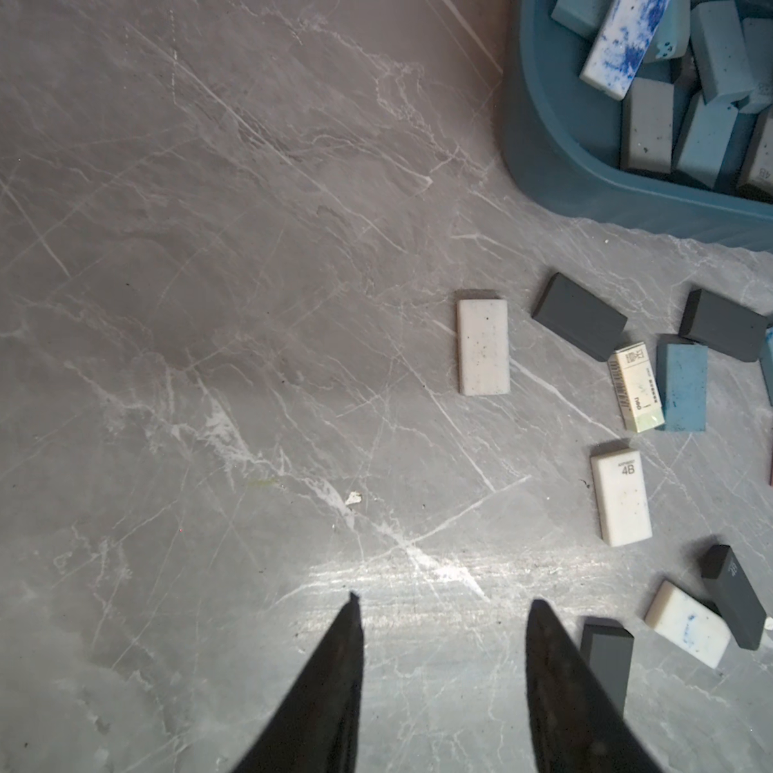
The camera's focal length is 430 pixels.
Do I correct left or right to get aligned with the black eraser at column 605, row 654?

For alignment with the black eraser at column 605, row 654, the direction of travel is right.

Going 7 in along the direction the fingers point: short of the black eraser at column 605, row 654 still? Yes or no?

No

